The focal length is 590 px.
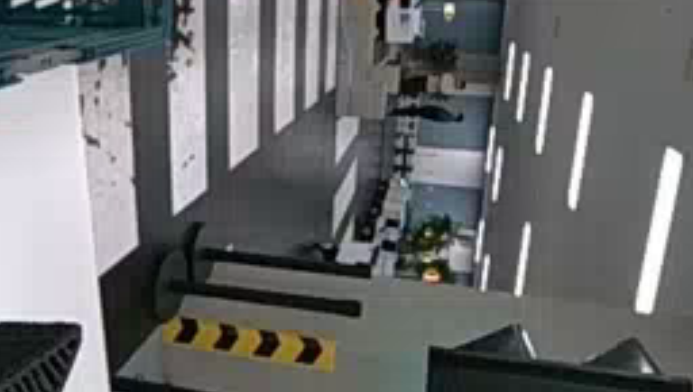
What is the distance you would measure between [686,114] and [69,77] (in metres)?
4.082

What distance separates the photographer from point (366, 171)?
416.16 inches

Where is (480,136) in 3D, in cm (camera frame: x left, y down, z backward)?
(-299.1, -136.6, -1345.6)

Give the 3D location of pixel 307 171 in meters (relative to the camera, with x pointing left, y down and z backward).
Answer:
(0.378, -0.233, -5.486)

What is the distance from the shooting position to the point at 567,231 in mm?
6640

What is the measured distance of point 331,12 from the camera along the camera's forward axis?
5809 mm

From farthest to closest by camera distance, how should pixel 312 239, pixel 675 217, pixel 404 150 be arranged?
pixel 404 150
pixel 312 239
pixel 675 217

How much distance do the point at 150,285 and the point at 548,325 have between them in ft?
6.091

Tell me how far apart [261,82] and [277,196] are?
3.518 ft

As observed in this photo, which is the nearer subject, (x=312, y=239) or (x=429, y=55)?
(x=312, y=239)

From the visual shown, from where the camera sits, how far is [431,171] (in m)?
13.743

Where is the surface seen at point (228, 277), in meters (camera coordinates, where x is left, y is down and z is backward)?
(0.668, 0.454, -3.303)

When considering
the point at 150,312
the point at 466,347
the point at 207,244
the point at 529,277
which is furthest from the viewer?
the point at 529,277

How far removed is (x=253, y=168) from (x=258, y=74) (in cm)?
61.5

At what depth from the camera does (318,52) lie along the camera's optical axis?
5419 millimetres

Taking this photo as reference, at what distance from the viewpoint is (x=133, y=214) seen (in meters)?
2.283

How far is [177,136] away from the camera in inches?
102.02

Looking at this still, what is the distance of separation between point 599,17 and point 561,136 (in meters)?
1.705

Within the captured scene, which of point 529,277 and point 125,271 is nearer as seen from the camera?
point 125,271

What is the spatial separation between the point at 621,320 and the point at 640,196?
6.201 ft

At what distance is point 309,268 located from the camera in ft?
9.591

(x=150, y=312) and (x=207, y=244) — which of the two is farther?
(x=207, y=244)

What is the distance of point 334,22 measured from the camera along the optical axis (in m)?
5.978
